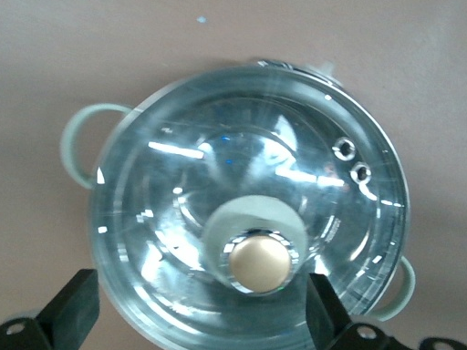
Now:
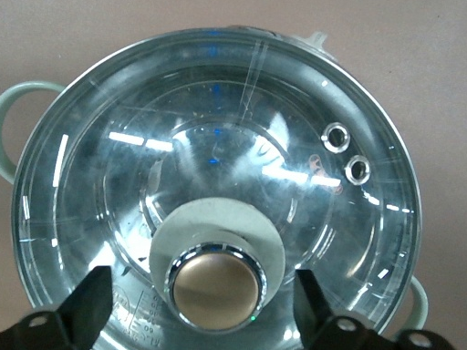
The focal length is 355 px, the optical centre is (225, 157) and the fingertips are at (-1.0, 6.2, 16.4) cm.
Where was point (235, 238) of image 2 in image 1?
[272, 225]
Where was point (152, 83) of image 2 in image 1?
[190, 104]
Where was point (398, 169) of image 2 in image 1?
[390, 170]
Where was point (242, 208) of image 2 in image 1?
[274, 202]
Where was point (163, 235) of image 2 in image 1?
[216, 224]
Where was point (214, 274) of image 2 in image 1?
[259, 251]
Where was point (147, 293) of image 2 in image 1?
[181, 276]
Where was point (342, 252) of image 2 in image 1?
[347, 236]
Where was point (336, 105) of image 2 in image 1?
[341, 121]
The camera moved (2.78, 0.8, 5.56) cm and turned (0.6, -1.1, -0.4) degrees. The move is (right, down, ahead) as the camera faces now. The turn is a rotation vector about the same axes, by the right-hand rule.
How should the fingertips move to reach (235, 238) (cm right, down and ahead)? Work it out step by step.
In image 1: (272, 225)
Lens distortion: small
Corrected for the turn = (272, 225) rotated by (-0.6, 1.1, 0.4) degrees = (279, 229)
Disparity in x = 279 - 235 = 44 px
Pixels from centre = 279 - 225 = 54 px
Depth = (focal length * move right - pixels from centre * move ahead) / disparity = (355 * 2.78 - 54 * 5.56) / 44 = (986.9 - 300.24) / 44 = 686.66 / 44 = 15.6 cm
Right of the camera = (x - centre x) * depth / focal length = (235 - 225) * 15.6 / 355 = 0.4 cm
Down from the camera = (y - centre y) * depth / focal length = (238 - 157) * 15.6 / 355 = 3.6 cm
Offset = (right, down, depth) - fingertips = (0.4, 3.6, 15.6) - (-1.0, 6.2, 16.4) = (1.4, -2.6, -0.8) cm
Between the fingers? no
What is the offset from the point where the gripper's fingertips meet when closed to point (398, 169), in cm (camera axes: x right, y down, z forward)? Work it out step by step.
In image 1: (390, 170)
Lens distortion: small
Corrected for the turn = (390, 170) rotated by (-0.6, 1.1, 0.4) degrees = (398, 175)
Disparity in y = 175 - 169 = 6 px, too small to triangulate
Depth: about 19.4 cm
Right of the camera = (x - centre x) * depth / focal length = (398 - 225) * 19.4 / 355 = 9.5 cm
Down from the camera = (y - centre y) * depth / focal length = (169 - 157) * 19.4 / 355 = 0.7 cm
Offset = (right, down, depth) - fingertips = (9.5, 0.7, 19.4) - (-1.0, 6.2, 16.4) = (10.5, -5.5, 3.0) cm
Between the fingers? no
